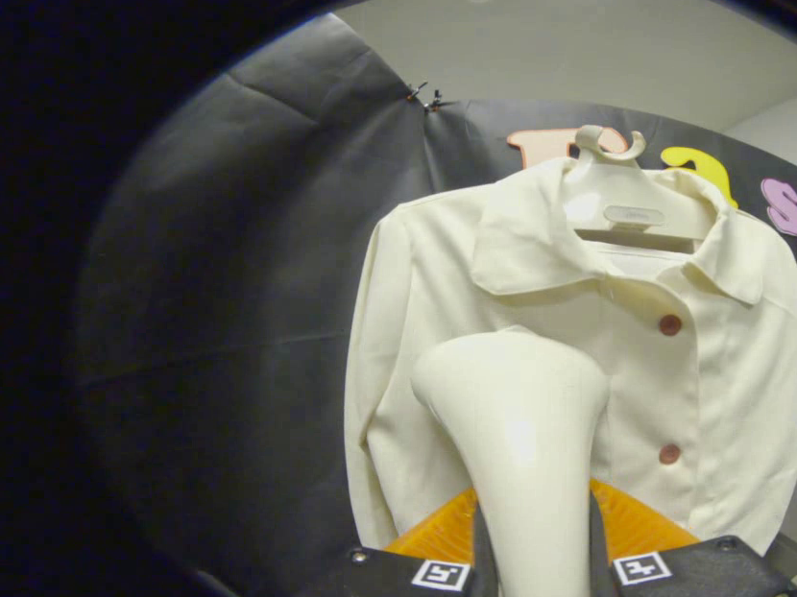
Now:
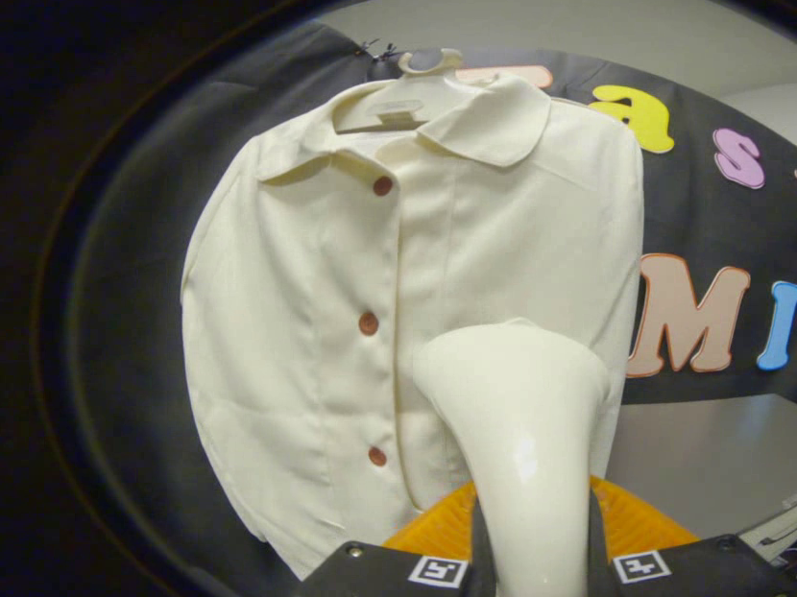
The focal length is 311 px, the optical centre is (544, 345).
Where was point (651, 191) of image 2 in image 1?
hidden
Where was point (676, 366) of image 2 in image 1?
hidden
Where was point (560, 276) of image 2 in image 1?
[785, 384]
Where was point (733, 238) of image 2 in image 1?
hidden
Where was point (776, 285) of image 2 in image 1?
out of view
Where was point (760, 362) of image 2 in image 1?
out of view
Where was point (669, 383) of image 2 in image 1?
hidden
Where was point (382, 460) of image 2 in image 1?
hidden
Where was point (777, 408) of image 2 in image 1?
out of view
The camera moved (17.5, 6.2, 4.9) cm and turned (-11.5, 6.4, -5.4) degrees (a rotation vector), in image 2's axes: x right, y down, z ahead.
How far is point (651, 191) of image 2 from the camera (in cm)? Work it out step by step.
In image 1: hidden, so can't triangulate
Depth by eye ≈ 55.8 cm
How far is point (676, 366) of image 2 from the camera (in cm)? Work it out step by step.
In image 1: hidden, so can't triangulate
Depth by eye ≈ 68.3 cm
